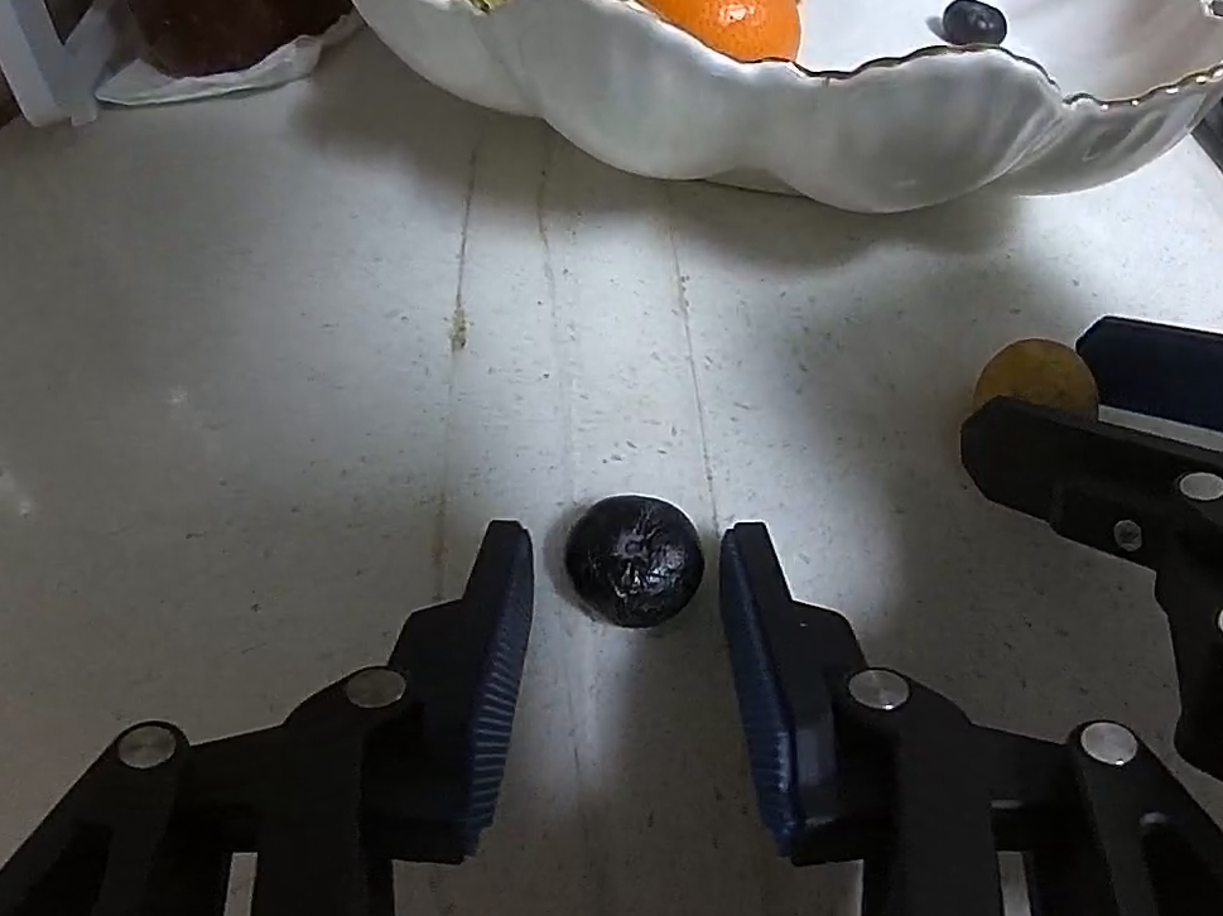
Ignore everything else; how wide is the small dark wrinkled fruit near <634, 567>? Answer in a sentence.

The true width of the small dark wrinkled fruit near <634, 567> is 2.3 cm.

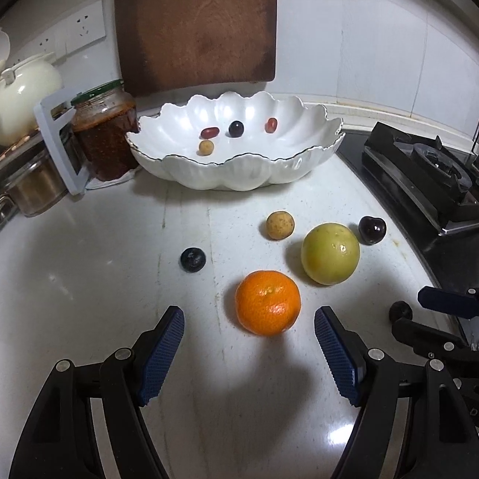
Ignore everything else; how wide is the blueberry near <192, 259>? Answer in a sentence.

The true width of the blueberry near <192, 259> is 2.2 cm.

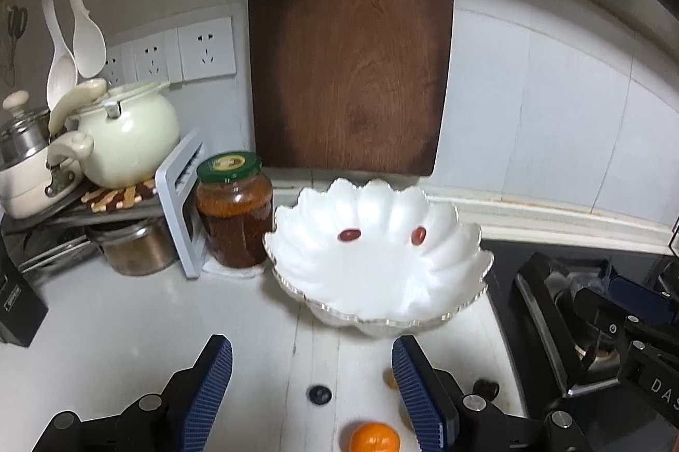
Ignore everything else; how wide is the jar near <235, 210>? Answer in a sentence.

The true width of the jar near <235, 210> is 9.6 cm.

